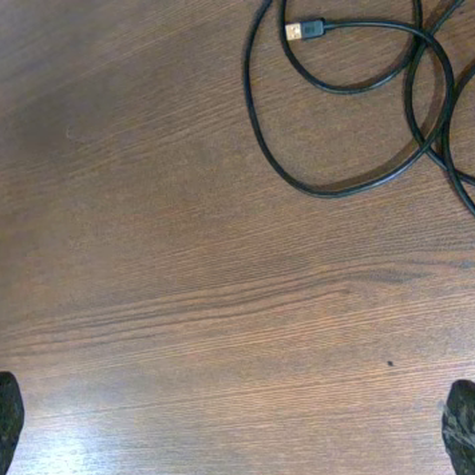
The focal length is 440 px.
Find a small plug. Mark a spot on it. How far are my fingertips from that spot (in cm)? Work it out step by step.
Where the fingertips would meet: at (236, 399), depth: about 9.5 cm
Small plug: at (301, 31), depth: about 36.9 cm
Forward = object depth - fingertip depth = 36.9 - 9.5 = 27.4 cm
Right of the fingertips: about 5.5 cm
Down from the fingertips: about -21.3 cm
Distance = sqrt(forward^2 + right^2 + down^2) = sqrt(27.4^2 + 5.5^2 + (-21.3)^2) = 35.1 cm
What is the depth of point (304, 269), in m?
0.381
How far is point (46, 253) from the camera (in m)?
0.471
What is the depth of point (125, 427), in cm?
44.4
